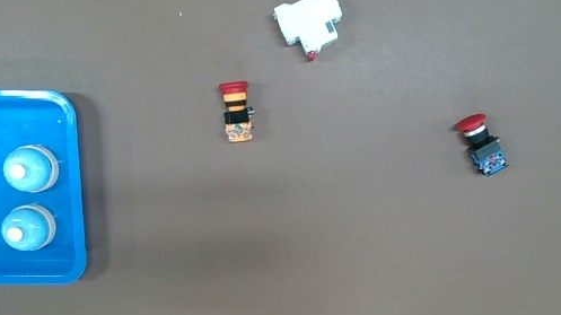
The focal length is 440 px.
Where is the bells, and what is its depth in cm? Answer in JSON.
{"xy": [27, 168], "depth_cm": 56.3}
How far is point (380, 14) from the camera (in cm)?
57.3
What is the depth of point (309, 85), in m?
0.59
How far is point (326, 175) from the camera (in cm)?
60.5
